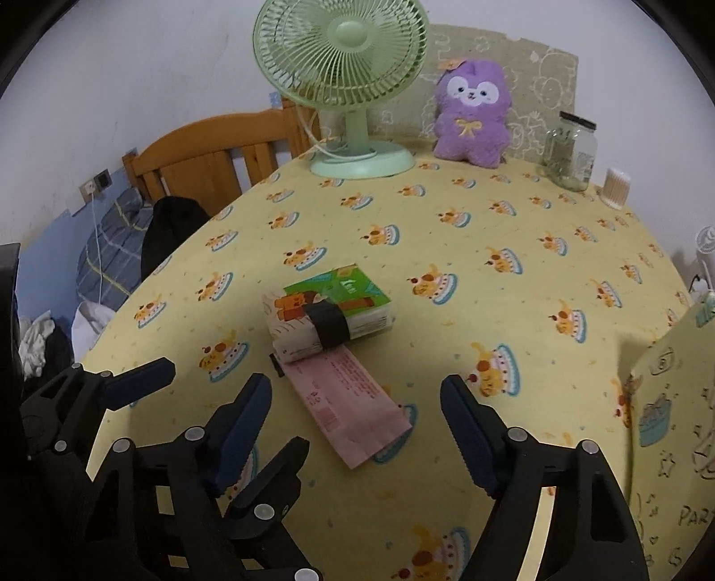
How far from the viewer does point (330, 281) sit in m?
0.179

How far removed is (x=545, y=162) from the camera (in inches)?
14.74

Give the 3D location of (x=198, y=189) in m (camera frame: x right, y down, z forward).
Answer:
(-0.541, -0.402, 0.776)

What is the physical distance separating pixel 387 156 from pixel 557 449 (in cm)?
43.0

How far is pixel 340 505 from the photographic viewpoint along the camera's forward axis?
0.109 meters

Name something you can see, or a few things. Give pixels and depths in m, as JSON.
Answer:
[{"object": "tissue pack", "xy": [329, 313], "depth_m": 0.154}, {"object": "pink packet", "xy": [353, 405], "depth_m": 0.137}, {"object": "counter", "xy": [513, 233], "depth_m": 0.253}]

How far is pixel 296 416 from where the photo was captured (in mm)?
145

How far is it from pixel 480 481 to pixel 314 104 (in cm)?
38.3

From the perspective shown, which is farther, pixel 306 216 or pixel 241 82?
pixel 241 82

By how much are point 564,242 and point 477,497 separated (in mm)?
277

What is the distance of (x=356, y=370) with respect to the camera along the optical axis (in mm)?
152

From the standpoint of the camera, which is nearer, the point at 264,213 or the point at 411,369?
the point at 411,369

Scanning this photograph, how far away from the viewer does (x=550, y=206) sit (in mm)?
296

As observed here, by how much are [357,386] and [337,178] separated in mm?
332

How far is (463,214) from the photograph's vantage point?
28.2 centimetres

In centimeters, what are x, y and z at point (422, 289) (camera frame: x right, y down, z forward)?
(5.1, -1.3, 20.5)

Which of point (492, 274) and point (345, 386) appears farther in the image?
point (492, 274)

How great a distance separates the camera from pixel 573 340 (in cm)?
15.6
